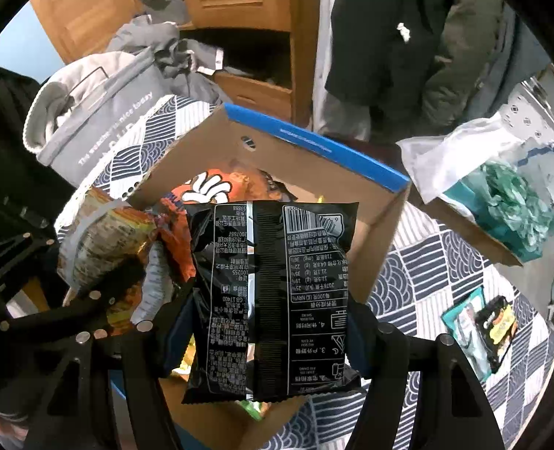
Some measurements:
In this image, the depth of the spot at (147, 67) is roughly 344mm.
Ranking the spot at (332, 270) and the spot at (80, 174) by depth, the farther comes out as the spot at (80, 174).
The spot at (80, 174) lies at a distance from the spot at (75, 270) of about 414mm.
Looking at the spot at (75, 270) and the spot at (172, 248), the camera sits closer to the spot at (75, 270).
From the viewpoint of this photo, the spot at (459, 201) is 315mm away.
